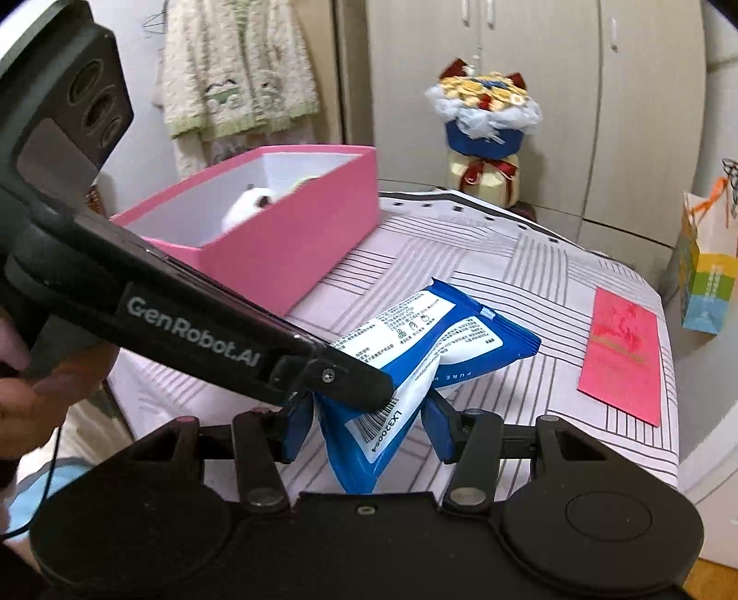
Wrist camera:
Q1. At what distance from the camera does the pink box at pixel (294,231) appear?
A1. 299 mm

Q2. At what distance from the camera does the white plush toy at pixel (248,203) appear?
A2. 377 mm

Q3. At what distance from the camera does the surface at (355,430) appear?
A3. 124 mm

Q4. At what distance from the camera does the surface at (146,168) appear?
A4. 1239 mm

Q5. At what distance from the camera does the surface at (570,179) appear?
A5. 813 mm

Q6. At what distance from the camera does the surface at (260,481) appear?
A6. 61 mm

